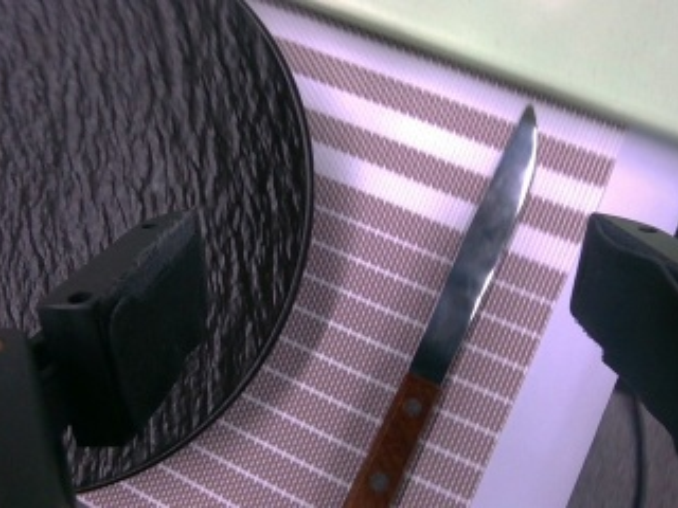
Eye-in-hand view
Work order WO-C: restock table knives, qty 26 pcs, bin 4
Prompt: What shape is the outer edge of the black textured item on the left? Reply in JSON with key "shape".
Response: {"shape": "round"}

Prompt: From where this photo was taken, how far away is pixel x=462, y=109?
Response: 17.4 centimetres

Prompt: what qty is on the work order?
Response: The work order lists 26 pcs.

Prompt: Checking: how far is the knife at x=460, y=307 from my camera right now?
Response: 16.0 centimetres

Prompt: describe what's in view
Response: A wooden-handled knife lies on a striped placemat beside a black textured plate, with dark gripper fingers at the left and right edges.

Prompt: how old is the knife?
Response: Can't tell the knife's age from a photo.

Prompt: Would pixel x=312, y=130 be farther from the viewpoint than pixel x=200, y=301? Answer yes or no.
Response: yes

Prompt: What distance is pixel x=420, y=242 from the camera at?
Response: 17.2 centimetres

